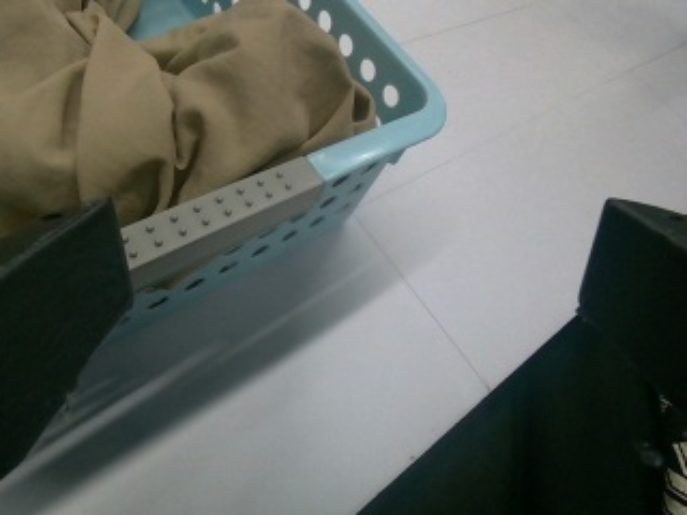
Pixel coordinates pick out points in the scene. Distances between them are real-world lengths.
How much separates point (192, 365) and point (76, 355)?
0.368 feet

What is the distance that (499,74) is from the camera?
13.11 inches

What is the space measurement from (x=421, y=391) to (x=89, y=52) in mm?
179

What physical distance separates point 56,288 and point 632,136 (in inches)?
15.20

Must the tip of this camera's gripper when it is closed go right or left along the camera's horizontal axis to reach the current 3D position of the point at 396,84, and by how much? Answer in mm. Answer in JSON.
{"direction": "right", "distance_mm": 20}

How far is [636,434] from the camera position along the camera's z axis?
22.7cm

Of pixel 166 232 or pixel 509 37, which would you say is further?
pixel 509 37

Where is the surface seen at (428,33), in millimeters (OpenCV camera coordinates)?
(59, -158, 331)

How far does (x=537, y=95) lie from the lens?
0.34 meters

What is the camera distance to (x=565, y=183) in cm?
29.7

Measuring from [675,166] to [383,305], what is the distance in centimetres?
26.7

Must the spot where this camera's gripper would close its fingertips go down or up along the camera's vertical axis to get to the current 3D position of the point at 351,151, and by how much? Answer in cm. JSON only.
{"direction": "up", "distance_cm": 2.8}

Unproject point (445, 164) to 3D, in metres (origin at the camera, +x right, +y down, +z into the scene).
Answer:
(0.059, -0.054, 0.273)

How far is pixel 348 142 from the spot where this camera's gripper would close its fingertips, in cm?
4.6

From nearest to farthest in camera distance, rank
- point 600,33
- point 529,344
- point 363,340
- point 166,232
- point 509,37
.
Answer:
point 166,232, point 363,340, point 529,344, point 509,37, point 600,33

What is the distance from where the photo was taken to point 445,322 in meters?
0.22

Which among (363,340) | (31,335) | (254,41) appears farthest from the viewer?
(363,340)

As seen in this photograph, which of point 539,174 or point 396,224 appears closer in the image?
point 396,224

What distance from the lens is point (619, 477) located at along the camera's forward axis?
0.703ft

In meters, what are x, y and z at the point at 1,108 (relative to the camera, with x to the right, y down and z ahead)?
(-0.089, -0.039, 0.116)

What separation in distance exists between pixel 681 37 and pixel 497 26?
0.22 m

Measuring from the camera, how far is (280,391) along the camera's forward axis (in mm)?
184

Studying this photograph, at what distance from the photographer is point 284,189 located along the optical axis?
0.13 meters

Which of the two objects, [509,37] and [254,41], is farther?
[509,37]

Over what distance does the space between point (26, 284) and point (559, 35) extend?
16.96 inches

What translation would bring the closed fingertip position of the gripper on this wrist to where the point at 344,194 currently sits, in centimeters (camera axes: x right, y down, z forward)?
(0.1, -2.1, 8.1)

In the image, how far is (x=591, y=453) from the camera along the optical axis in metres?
0.21
